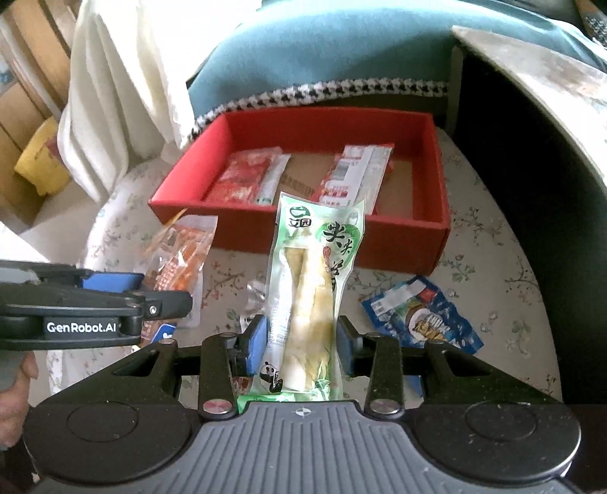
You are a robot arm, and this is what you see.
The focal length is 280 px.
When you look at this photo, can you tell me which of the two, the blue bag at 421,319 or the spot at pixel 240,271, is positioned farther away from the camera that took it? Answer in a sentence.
It would be the spot at pixel 240,271.

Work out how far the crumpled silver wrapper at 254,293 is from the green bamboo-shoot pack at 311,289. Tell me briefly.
126 millimetres or so.

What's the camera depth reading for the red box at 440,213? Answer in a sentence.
That's 202 millimetres.

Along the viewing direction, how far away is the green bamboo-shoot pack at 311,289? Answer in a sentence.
The green bamboo-shoot pack at 311,289 sits about 149 millimetres away.

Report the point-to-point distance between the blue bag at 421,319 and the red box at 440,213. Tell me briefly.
85 millimetres

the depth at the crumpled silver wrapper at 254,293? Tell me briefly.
263 millimetres.

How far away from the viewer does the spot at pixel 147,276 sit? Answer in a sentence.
That's 197 millimetres.

